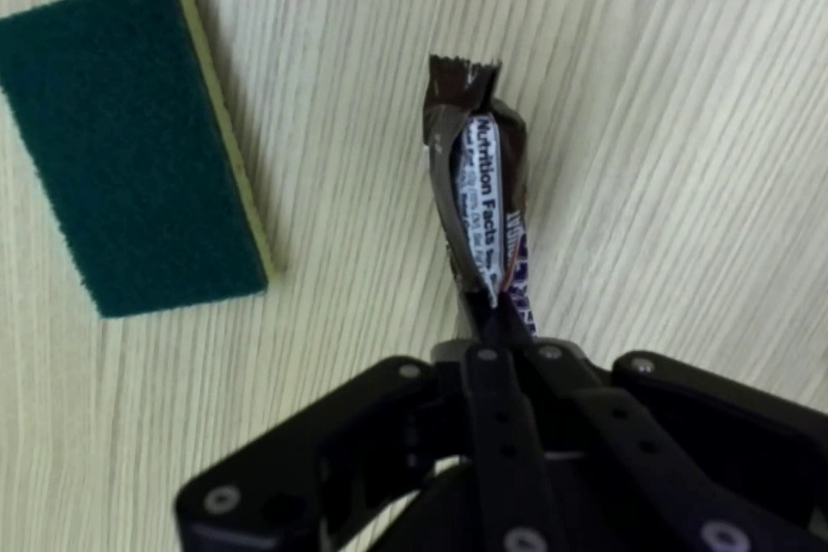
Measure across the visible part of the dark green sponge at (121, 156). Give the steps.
Physical span ≈ 7.0 cm
Endpoints: (41, 181), (231, 124)
Apparent span = √((231 - 41)² + (181 - 124)²) = 198 px
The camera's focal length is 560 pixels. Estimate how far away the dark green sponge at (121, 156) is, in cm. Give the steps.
Depth = focal length · physical span / apparent span = 560 · 7.0 / 198 = 19.8 cm
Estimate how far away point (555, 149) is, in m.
0.196
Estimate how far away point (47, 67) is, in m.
0.184
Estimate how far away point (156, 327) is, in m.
0.235
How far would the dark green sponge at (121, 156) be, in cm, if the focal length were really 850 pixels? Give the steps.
Depth = focal length · physical span / apparent span = 850 · 7.0 / 198 = 30.1 cm
